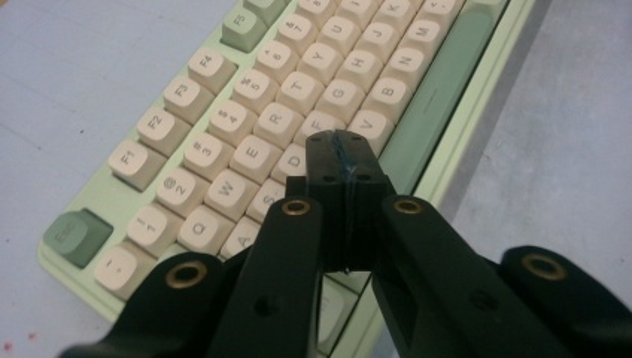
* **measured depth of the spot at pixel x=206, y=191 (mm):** 136
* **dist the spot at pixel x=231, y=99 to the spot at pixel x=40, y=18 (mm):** 226
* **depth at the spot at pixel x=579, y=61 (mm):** 165
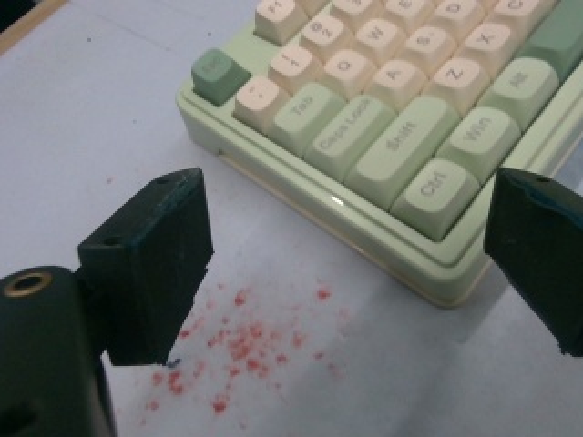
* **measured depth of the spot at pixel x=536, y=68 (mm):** 119
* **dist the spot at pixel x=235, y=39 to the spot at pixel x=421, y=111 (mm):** 97
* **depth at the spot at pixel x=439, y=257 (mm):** 109
